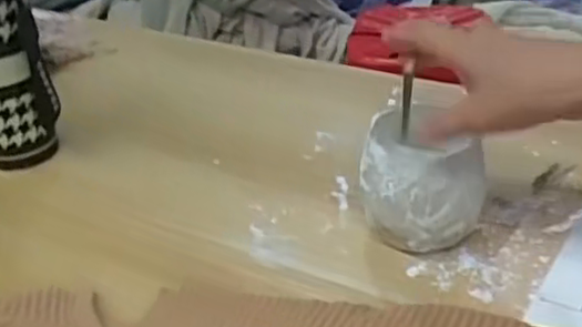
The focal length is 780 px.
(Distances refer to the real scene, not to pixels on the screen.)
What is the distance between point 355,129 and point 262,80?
0.385ft

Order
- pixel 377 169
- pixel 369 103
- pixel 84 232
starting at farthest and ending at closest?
pixel 369 103 > pixel 84 232 > pixel 377 169

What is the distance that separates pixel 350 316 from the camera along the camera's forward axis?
50.2cm

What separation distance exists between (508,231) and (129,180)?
32.2 cm

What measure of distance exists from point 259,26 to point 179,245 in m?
1.369

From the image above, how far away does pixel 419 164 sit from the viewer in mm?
515

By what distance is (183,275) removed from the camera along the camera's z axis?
1.861 feet

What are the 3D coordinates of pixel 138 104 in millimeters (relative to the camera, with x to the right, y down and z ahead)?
(-151, -58, 775)

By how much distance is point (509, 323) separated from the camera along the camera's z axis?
1.571ft

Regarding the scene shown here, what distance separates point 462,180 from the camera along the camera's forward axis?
20.33 inches

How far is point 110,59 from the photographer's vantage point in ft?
2.830

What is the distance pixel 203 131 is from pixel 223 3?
1129 mm

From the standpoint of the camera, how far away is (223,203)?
639mm

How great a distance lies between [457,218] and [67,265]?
282 millimetres

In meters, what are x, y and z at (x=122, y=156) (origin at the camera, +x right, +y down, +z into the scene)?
(-0.153, -0.006, 0.712)

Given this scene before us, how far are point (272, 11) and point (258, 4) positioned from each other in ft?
0.132

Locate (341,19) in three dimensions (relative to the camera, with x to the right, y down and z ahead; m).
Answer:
(0.132, -0.373, 2.019)

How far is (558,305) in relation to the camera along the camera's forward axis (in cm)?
49.9

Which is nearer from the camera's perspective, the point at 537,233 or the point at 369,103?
the point at 537,233

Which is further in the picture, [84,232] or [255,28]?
[255,28]

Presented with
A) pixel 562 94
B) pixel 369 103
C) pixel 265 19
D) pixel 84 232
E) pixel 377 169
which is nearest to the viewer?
pixel 562 94

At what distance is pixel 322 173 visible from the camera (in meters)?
0.667

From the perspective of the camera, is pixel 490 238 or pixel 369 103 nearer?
pixel 490 238
